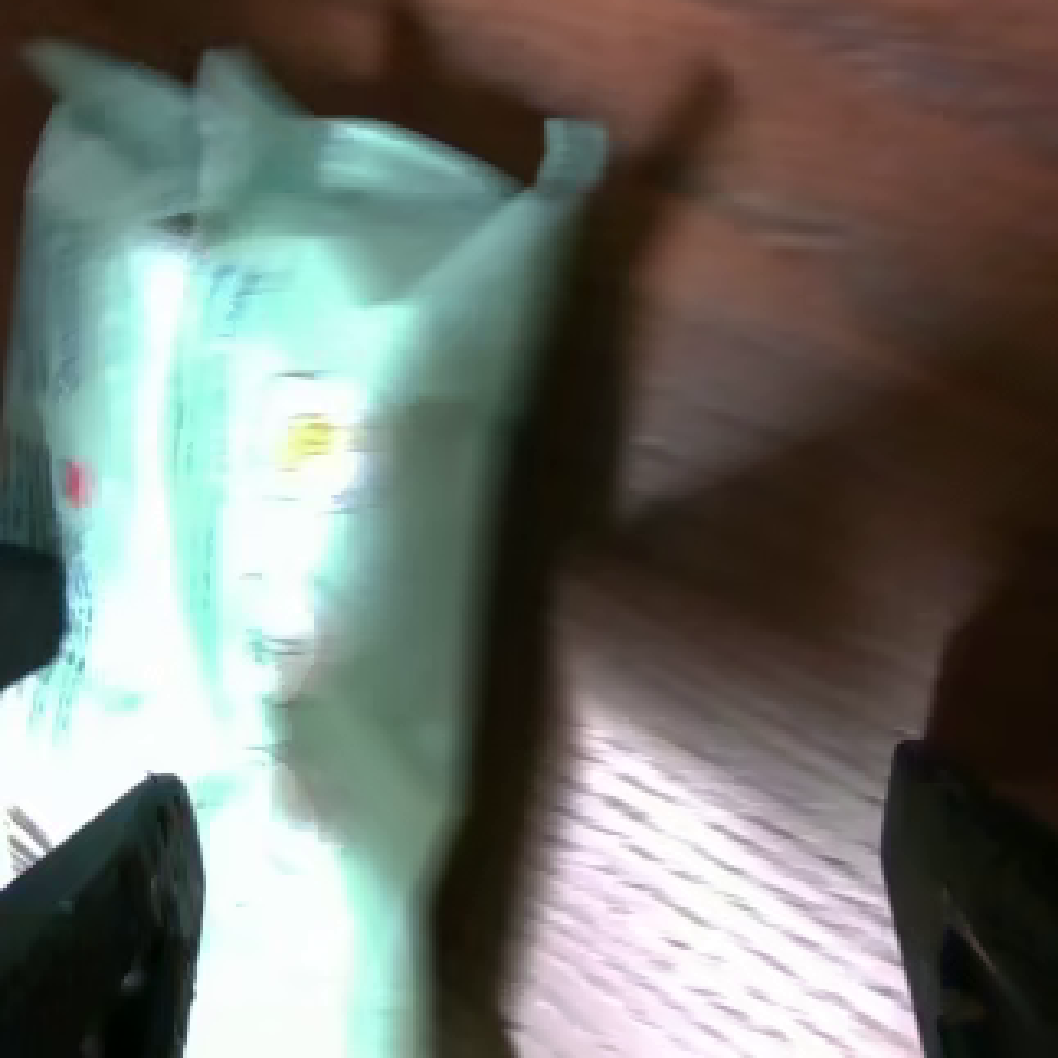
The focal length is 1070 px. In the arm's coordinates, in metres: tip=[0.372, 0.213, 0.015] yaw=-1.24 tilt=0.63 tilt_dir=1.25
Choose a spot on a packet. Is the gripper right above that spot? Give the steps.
Packet: at (263, 470)
Going straight down, the gripper lands at: (631, 768)
Offset right in the image ≈ -0.028 m
Offset up in the image ≈ 0.034 m
Image right, in the arm's axes = (cos(yaw), sin(yaw)) = (cos(-1.24), sin(-1.24)) = (0.325, -0.946)
Image up, in the arm's axes = (-sin(yaw), cos(yaw)) = (0.946, 0.325)
Move = offset right × image right + offset up × image up = -0.028 × (0.325, -0.946) + 0.034 × (0.946, 0.325) = (0.023, 0.038) m
Target = tip + move = (0.372, 0.213) + (0.023, 0.038) = (0.395, 0.251) m
Length of the move = √(0.023² + 0.038²) = 0.044 m
Lined up (within 0.02 m)? 0.044 ≥ 0.02, so no
